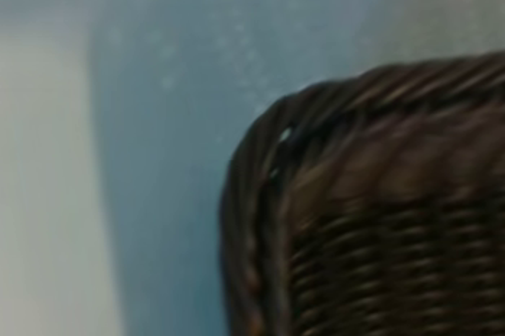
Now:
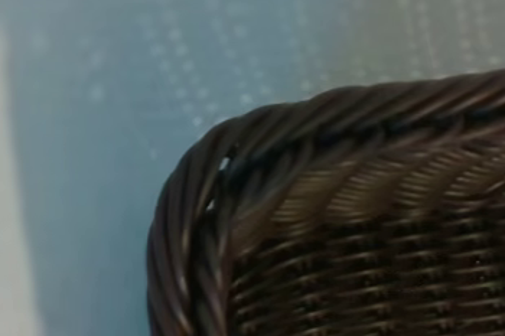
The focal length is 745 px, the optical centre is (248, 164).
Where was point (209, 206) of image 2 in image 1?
[273, 173]
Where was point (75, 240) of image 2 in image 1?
[149, 216]
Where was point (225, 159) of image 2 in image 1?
[287, 129]
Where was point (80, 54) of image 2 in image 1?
[151, 48]
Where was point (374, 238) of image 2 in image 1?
[425, 214]
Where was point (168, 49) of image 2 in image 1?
[230, 43]
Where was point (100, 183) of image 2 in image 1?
[171, 165]
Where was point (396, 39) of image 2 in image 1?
[441, 29]
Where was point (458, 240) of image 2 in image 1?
[502, 216]
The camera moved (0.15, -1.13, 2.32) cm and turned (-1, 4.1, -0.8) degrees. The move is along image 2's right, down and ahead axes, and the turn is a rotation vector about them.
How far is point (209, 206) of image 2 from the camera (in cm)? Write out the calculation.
Match in image 1: (273, 173)
Lens distortion: small
Without the rotation = (273, 173) rotated by (1, -4.1, 0.8) degrees = (220, 160)
Shift in y = 160 − 206 = -46 px
Pixels from centre = 160 − 164 = -4 px
Depth = (focal length × move down − pixels from centre × move ahead) ÷ shift = (745 × (-1.13) − (-4) × 2.32) ÷ (-46) = (-841.85 − (-9.28)) ÷ (-46) = -832.57 ÷ (-46) = 18.1 cm
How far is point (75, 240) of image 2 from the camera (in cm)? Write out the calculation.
Match in image 1: (149, 216)
Lens distortion: small
Without the rotation = (149, 216) rotated by (1, -4.1, 0.8) degrees = (94, 202)
Shift in y = 202 − 240 = -38 px
Pixels from centre = 202 − 164 = 38 px
Depth = (focal length × move down − pixels from centre × move ahead) ÷ shift = (745 × (-1.13) − 38 × 2.32) ÷ (-38) = (-841.85 − 88.16) ÷ (-38) = -930.01 ÷ (-38) = 24.5 cm
